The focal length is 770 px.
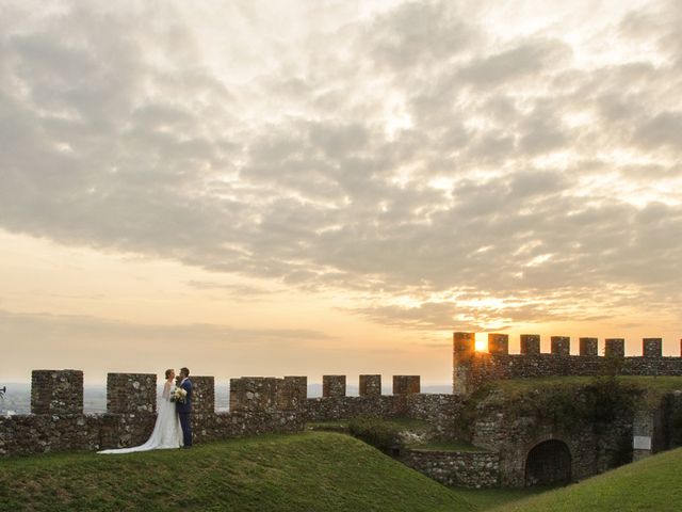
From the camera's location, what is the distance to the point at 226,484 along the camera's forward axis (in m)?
17.6

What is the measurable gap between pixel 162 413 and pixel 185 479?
8.37ft

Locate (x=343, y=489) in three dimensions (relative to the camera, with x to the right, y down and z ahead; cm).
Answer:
(7, 622, 2058)

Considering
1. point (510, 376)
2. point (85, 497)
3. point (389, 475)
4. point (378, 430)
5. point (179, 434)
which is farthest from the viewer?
point (510, 376)

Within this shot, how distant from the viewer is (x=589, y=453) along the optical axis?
109 ft

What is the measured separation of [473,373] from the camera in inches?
1341

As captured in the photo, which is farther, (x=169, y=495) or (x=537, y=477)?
(x=537, y=477)

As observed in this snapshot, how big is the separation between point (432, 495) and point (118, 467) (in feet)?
33.9

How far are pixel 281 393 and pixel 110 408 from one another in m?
7.38

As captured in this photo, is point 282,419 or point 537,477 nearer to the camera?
point 282,419

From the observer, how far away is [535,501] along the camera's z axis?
19.2 meters

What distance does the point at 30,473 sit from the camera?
14.7 meters

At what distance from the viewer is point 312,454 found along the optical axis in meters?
22.4

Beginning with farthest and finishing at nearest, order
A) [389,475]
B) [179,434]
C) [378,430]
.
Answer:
1. [378,430]
2. [389,475]
3. [179,434]

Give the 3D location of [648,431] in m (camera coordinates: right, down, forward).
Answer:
(12.67, 7.22, 31.75)

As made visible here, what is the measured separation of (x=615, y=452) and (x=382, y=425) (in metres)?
10.9

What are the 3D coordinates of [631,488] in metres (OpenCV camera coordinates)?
(6.58, 5.25, 17.47)

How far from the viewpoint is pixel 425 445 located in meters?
31.3

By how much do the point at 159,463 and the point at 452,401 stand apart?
1819 cm

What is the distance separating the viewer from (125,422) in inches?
731

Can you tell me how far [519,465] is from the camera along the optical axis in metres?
30.7

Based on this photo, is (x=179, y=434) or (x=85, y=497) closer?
(x=85, y=497)

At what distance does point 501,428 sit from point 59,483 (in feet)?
66.5
